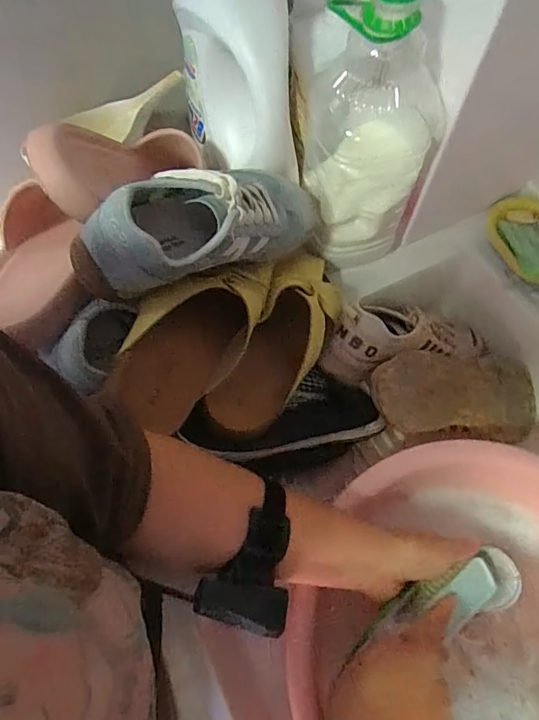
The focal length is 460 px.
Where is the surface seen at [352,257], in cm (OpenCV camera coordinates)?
(10.6, -12.9, 57.8)

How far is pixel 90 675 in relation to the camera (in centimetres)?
20.5

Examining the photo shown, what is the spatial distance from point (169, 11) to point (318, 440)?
1.496 ft

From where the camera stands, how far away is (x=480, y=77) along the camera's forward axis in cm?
50.1

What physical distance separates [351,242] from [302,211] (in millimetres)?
99

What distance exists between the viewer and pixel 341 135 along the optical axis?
46.6 centimetres

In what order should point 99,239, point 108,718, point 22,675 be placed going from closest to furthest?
point 22,675 → point 108,718 → point 99,239

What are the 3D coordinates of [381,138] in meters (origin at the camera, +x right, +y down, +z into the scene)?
(0.112, -0.221, 0.457)

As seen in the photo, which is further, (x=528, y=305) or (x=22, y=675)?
(x=528, y=305)

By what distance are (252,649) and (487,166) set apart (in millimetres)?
675

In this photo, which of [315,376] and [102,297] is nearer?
[102,297]

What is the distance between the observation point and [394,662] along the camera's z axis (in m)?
0.344

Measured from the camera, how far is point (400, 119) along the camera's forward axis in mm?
440

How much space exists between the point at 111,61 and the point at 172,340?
34.8 centimetres

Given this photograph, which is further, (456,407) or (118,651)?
(456,407)

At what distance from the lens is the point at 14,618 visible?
18.5 cm

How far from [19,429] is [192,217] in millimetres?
236

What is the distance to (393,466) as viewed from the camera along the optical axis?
46.7 cm

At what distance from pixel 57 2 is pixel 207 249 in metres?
0.315

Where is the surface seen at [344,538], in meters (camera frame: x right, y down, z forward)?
(0.064, 0.153, 0.392)

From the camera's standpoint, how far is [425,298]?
0.649 metres

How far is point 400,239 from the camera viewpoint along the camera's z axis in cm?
59.0

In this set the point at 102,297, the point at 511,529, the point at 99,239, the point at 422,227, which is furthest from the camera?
the point at 422,227
